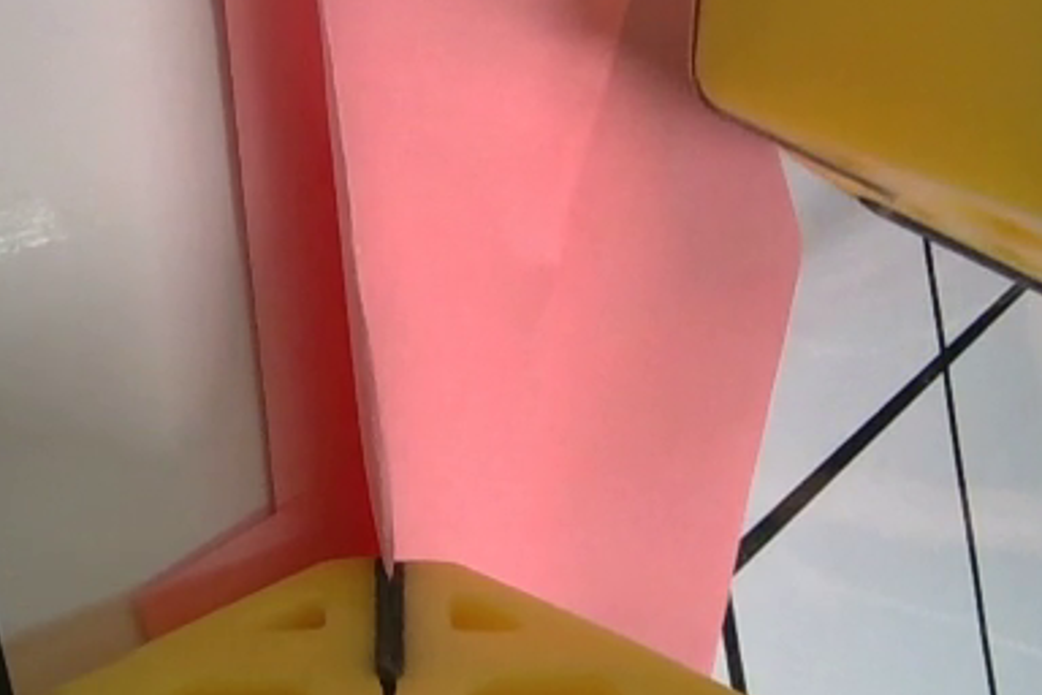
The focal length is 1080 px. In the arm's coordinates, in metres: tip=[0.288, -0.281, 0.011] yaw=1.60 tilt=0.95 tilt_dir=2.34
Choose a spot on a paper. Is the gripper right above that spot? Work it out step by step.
Paper: pixel (516, 245)
Where the gripper would land: (340, 603)
Error right in the picture ≈ 0.024 m
Error up in the picture ≈ 0.034 m
Picture right, in the arm's axes = (cos(yaw), sin(yaw)) = (cos(1.60), sin(1.60)) = (-0.029, 1.000)
Picture up, in the arm's axes = (-sin(yaw), cos(yaw)) = (-1.000, -0.029)
Move = error right × picture right + error up × picture up = 0.024 × (-0.029, 1.000) + 0.034 × (-1.000, -0.029) = (-0.035, 0.023) m
Target = tip + move = (0.288, -0.281) + (-0.035, 0.023) = (0.253, -0.258) m
Length of the move = √((-0.035)² + 0.023²) = 0.042 m
Lined up (within 0.02 m)? 0.042 ≥ 0.02, so no
